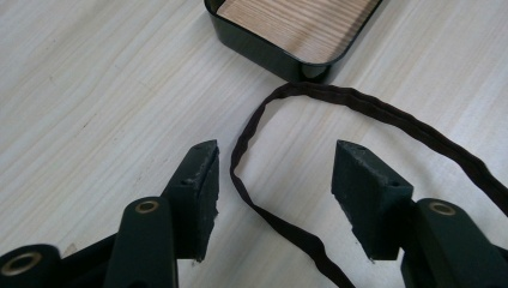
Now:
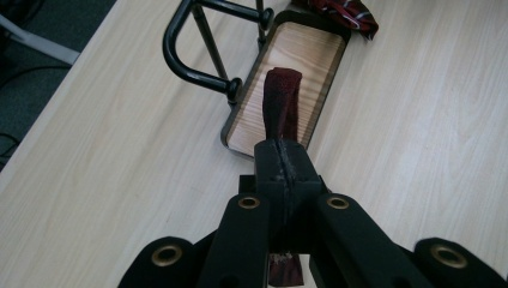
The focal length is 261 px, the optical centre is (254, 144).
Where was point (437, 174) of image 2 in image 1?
out of view
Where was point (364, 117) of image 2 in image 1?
[462, 24]
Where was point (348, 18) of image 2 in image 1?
out of view
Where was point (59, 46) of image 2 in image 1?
out of view
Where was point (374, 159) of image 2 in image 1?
[470, 93]
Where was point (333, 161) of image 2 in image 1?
[393, 84]
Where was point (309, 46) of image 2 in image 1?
out of view
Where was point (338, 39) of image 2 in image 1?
out of view
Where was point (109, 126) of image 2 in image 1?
out of view
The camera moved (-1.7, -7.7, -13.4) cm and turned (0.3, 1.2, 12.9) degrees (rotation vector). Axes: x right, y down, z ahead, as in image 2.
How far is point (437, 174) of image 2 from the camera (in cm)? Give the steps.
Match in image 1: out of view, so can't triangulate
Depth ~ 28.5 cm
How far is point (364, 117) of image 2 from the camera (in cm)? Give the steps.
Match in image 1: (462, 24)
Lens distortion: small
Without the rotation = (462, 24) rotated by (-0.3, -1.2, -12.9) degrees = (422, -15)
Shift in y = -15 - 117 = -132 px
Pixels from centre = -15 - 144 = -159 px
Depth = (focal length * move down - pixels from centre * move ahead) / shift = (261 * (-7.7) - (-159) * (-13.4)) / (-132) = (-2009.7 - 2130.6) / (-132) = -4140.3 / (-132) = 31.4 cm
